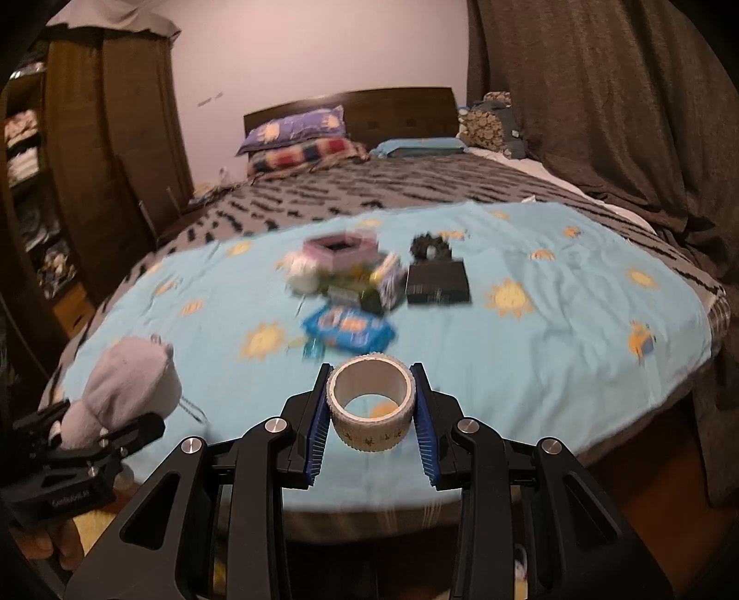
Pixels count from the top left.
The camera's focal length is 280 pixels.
If the black box at (x=434, y=282) and the white tape roll were both measured, the longer would be the black box.
In distance from the camera, the white tape roll compared with the black box at (x=434, y=282) is closer.
